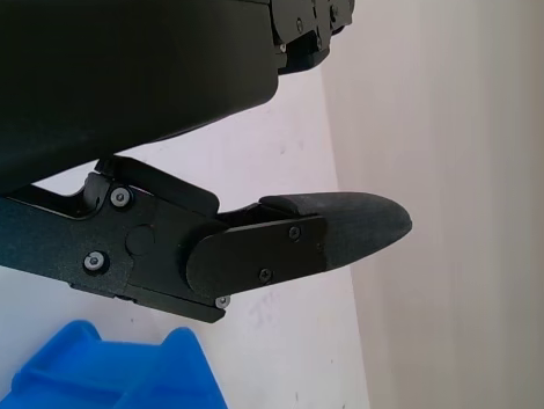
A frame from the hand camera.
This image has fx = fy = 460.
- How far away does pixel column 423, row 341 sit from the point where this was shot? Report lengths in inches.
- ~21.6 inches.
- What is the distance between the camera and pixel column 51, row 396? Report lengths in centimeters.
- ~16.3 centimeters.
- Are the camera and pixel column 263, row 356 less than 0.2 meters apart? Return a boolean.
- False
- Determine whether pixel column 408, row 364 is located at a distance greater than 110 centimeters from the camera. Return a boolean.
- False
